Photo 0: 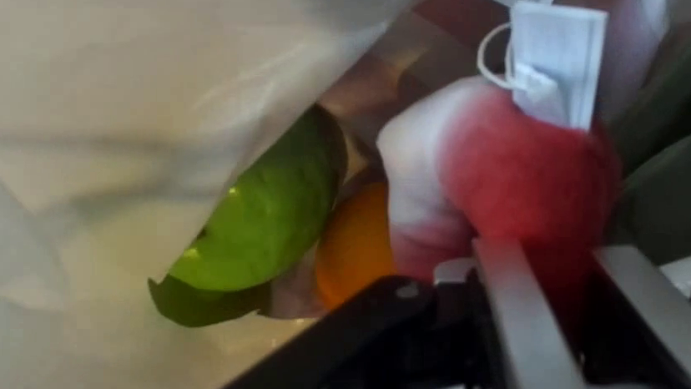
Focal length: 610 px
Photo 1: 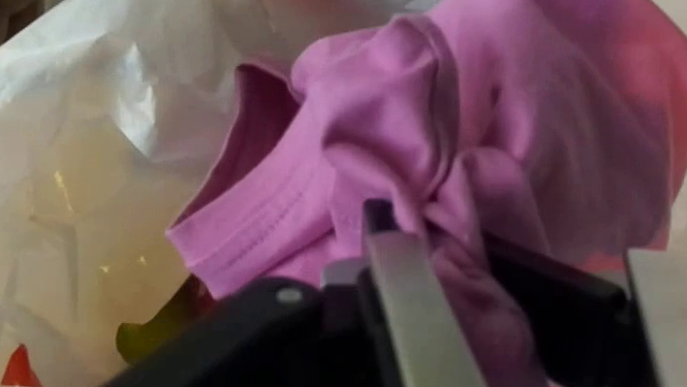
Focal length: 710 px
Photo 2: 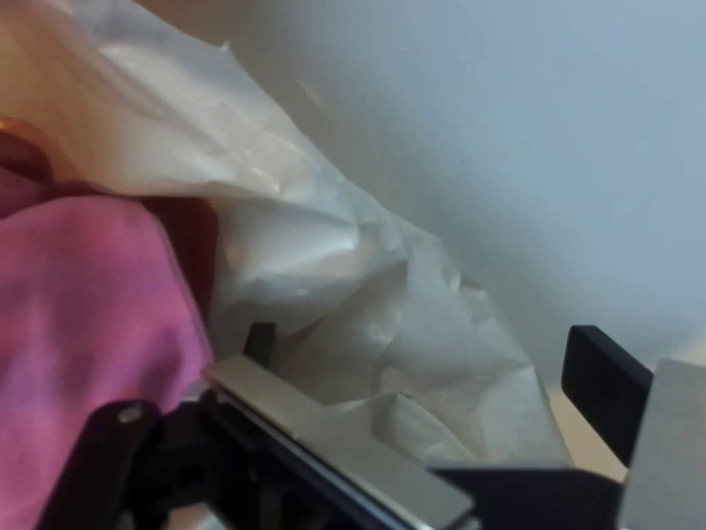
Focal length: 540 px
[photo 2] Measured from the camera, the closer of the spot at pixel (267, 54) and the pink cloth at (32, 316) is the pink cloth at (32, 316).
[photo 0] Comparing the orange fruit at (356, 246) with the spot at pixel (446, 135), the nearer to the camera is the spot at pixel (446, 135).
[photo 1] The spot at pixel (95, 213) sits 30 centimetres from the camera.
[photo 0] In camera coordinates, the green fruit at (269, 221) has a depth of 21 centimetres.
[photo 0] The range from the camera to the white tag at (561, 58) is 12 centimetres.
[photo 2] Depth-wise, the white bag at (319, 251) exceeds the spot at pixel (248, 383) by 3 centimetres.
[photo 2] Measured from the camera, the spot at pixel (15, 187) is 15 centimetres away.
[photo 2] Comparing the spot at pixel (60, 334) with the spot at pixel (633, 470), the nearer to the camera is the spot at pixel (633, 470).
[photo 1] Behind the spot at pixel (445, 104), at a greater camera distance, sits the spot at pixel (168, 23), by 11 centimetres.
